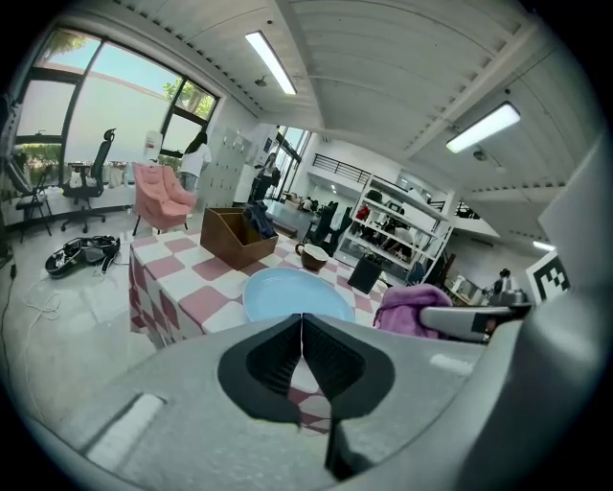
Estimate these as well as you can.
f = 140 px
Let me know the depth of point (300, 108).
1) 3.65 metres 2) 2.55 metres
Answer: 2) 2.55 metres
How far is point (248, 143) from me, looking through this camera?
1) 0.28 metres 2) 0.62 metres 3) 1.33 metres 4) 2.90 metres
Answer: 4) 2.90 metres
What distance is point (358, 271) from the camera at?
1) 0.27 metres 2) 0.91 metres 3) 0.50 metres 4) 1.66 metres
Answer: 3) 0.50 metres
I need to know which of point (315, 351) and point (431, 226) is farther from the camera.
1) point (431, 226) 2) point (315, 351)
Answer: 1) point (431, 226)
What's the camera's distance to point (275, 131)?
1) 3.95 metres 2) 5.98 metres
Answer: 1) 3.95 metres
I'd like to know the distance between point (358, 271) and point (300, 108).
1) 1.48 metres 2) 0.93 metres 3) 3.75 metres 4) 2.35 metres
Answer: 3) 3.75 metres
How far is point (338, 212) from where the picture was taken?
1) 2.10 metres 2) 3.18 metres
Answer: 1) 2.10 metres
